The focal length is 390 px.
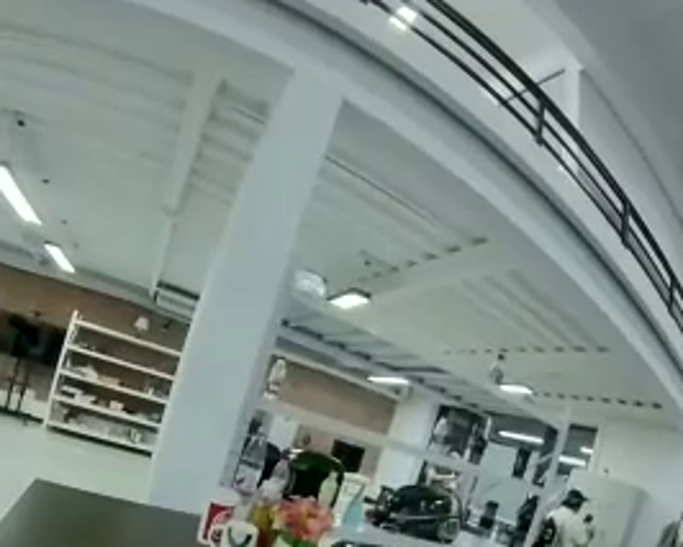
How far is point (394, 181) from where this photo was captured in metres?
2.262

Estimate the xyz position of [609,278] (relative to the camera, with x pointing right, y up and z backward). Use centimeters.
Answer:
(165.4, 7.2, -231.4)

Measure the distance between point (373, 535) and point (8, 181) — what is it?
316.5 centimetres

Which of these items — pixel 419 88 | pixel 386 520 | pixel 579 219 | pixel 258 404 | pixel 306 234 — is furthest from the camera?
pixel 306 234

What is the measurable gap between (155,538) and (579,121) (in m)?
3.927

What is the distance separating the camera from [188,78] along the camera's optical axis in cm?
186.0

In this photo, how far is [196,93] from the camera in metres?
1.721

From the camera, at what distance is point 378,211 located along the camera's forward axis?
2585mm

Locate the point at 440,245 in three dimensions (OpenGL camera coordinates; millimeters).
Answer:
(658, 203, -2732)

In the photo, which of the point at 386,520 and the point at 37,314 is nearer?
the point at 386,520

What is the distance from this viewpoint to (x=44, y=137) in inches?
95.03

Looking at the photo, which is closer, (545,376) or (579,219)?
(579,219)

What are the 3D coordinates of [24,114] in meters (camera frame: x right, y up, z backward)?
(-1.947, 1.216, -2.169)

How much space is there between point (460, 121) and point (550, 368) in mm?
3352

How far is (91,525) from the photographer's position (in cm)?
57.2

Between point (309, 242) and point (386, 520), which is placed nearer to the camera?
point (386, 520)

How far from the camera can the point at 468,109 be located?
5.568 feet

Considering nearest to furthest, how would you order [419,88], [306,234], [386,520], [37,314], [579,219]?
[386,520], [419,88], [579,219], [306,234], [37,314]

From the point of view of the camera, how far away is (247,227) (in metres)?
1.255

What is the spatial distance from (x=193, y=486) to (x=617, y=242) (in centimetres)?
256.9

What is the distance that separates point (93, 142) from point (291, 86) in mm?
1791

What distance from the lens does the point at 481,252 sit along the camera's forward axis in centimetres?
250.6

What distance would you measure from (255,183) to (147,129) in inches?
56.15
